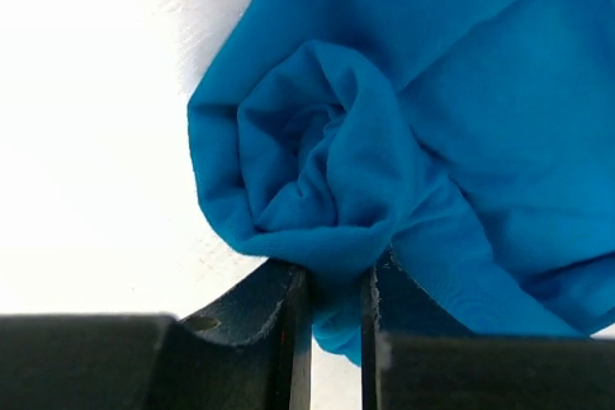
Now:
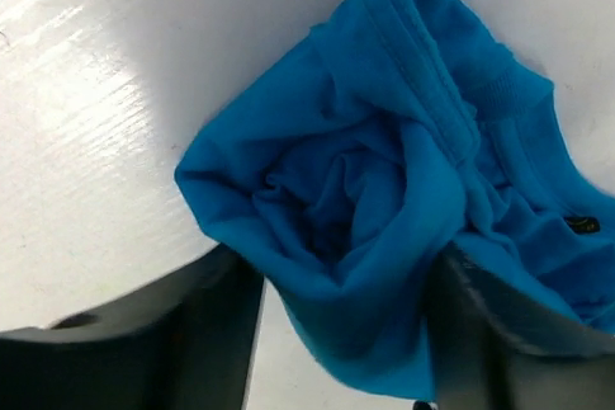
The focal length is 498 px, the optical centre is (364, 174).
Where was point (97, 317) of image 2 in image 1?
on the gripper
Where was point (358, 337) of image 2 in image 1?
moved
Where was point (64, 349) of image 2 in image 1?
on the gripper
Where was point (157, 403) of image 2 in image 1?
on the gripper
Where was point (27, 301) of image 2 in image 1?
out of view
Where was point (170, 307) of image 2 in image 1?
on the gripper
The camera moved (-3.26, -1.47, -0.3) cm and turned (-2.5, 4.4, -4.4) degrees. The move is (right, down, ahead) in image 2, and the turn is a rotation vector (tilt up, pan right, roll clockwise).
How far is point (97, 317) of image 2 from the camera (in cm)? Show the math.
Match in image 1: it moves with the camera, so can't triangulate
Estimated depth ≈ 7.5 cm
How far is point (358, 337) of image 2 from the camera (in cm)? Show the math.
Match in image 1: it moved, so can't triangulate
Estimated depth ≈ 12.1 cm
